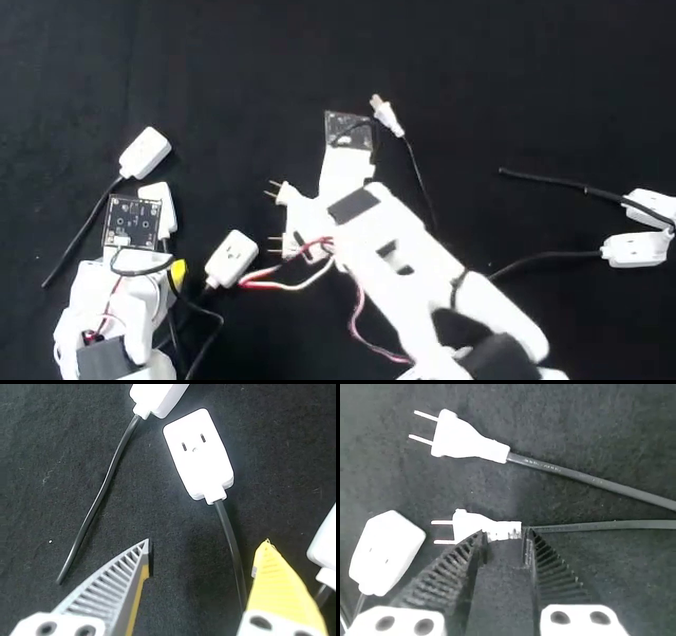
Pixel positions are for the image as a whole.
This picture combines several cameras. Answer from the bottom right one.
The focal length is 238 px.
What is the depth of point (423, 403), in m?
0.14
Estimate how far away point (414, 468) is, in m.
0.15
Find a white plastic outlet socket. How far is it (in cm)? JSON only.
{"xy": [384, 549], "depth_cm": 14.4}
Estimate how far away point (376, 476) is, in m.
0.15
